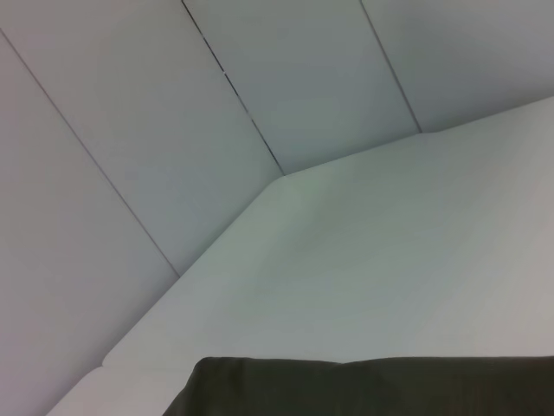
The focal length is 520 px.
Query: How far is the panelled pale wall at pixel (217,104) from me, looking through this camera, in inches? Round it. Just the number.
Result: 46
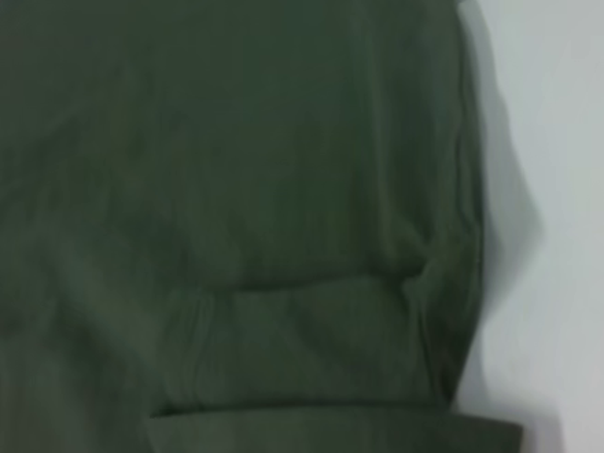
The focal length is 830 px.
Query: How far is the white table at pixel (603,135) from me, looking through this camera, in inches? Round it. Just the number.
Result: 10
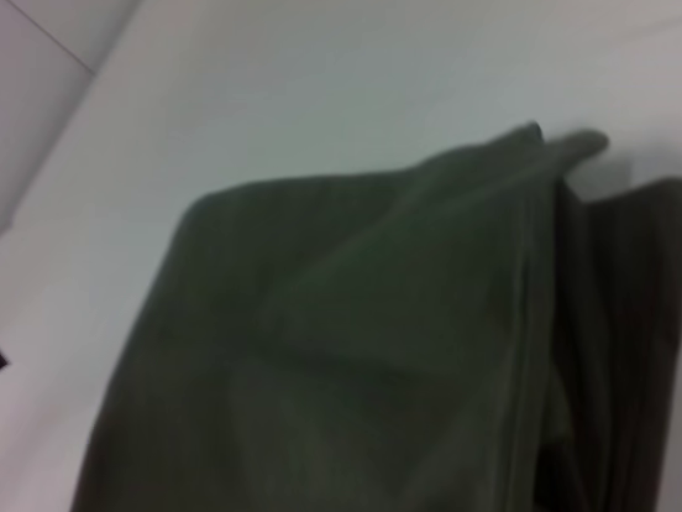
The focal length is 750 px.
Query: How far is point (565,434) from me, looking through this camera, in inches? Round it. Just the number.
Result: 10
